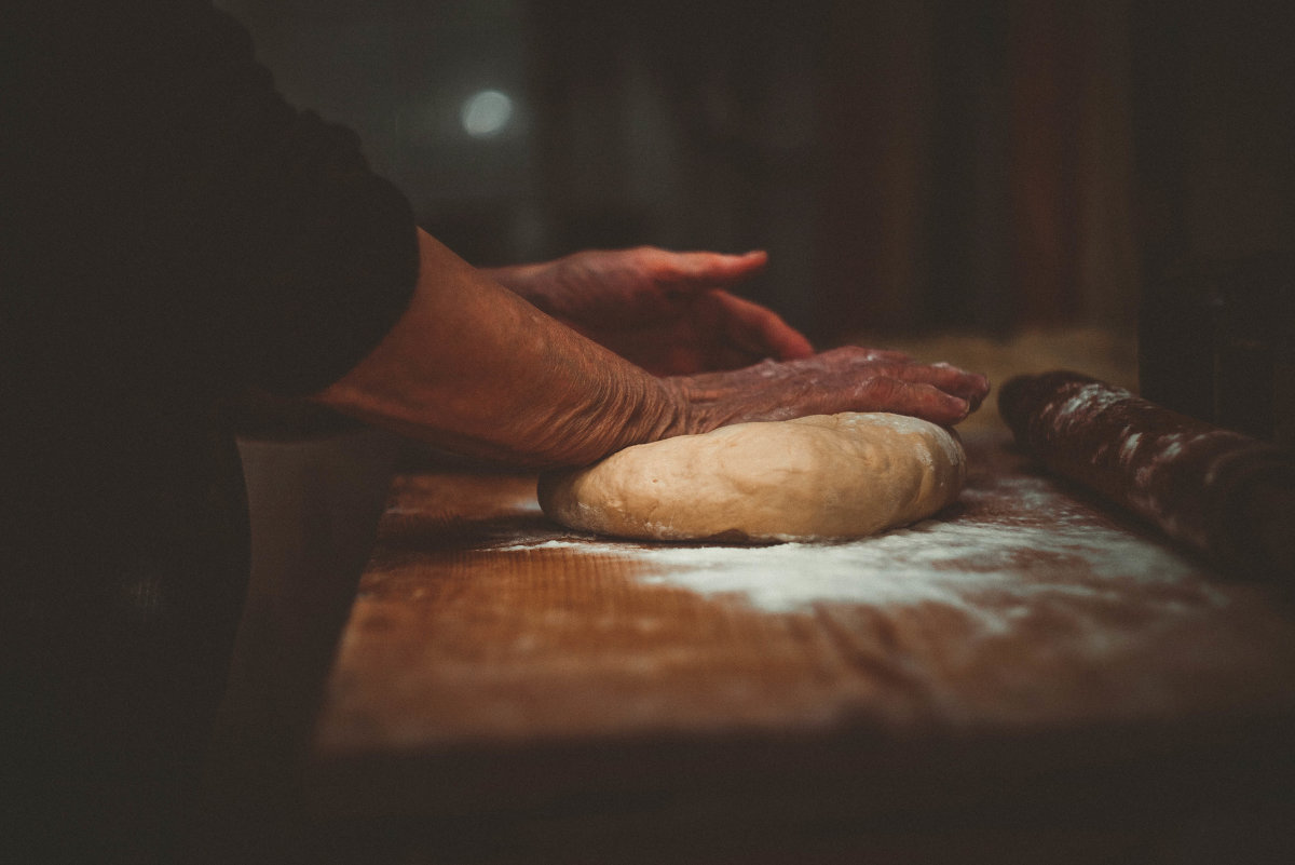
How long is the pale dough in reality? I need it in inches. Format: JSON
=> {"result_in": 9.4}
